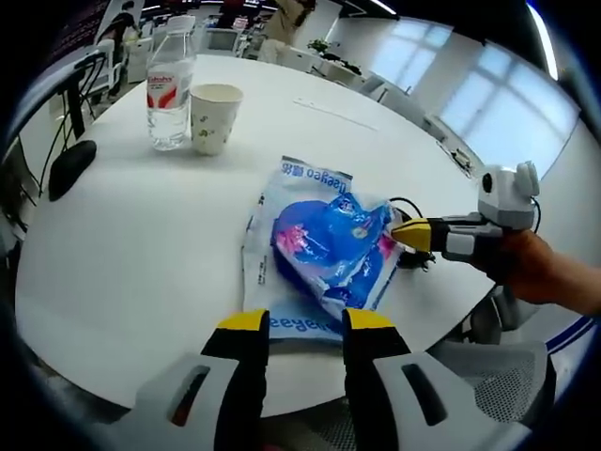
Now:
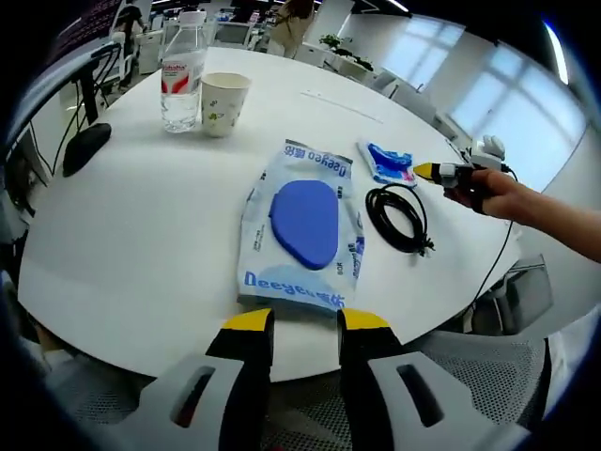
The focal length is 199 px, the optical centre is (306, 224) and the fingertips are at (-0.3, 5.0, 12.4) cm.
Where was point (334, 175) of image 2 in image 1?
[335, 193]
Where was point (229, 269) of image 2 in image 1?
[233, 304]
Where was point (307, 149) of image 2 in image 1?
[305, 166]
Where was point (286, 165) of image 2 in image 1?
[285, 186]
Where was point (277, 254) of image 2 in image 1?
[283, 287]
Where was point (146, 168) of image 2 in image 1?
[134, 192]
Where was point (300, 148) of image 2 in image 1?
[297, 166]
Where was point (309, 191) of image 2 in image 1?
[310, 213]
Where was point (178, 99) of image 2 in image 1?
[166, 114]
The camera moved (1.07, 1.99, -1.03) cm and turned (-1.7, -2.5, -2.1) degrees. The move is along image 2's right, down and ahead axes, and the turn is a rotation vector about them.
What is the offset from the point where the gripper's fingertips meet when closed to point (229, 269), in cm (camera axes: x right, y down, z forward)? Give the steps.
Same point in image 1: (233, 304)
Lens distortion: too large to triangulate
Depth by eye ≈ 15.4 cm
Right of the camera ≈ -6.5 cm
Down from the camera ≈ 3.7 cm
From the fingertips = (right, down, depth) − fingertips = (-6.5, 3.7, 15.4) − (-0.3, 5.0, 12.4) = (-6.2, -1.3, 3.0) cm
Between the fingers? no
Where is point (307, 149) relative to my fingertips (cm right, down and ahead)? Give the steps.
Same point in image 1: (305, 166)
Lens distortion: too large to triangulate
Depth by eye ≈ 25.1 cm
Right of the camera ≈ 0.1 cm
Down from the camera ≈ -9.9 cm
From the fingertips = (right, down, depth) − fingertips = (0.1, -9.9, 25.1) − (-0.3, 5.0, 12.4) = (0.4, -14.9, 12.7) cm
Between the fingers? no
